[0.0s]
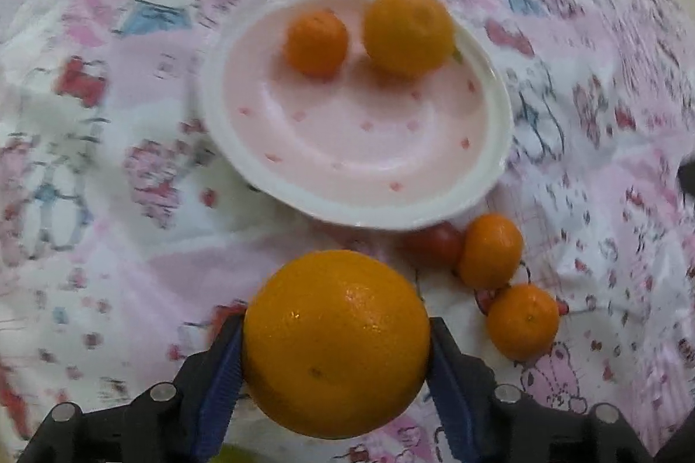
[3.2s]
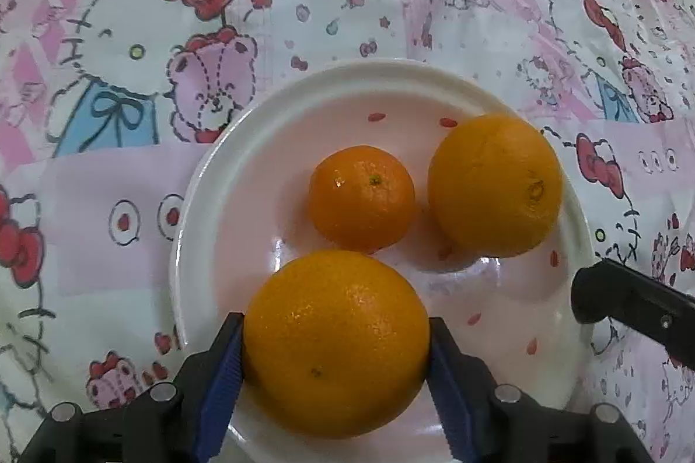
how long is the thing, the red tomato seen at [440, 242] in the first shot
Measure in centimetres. 4
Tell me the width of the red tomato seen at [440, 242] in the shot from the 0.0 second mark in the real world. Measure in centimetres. 2
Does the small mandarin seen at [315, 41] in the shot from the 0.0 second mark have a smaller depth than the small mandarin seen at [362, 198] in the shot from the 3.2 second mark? nope
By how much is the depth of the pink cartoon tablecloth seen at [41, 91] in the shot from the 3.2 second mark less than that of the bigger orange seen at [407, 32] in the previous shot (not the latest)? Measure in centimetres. 7
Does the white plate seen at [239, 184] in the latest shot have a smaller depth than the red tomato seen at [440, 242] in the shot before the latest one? yep
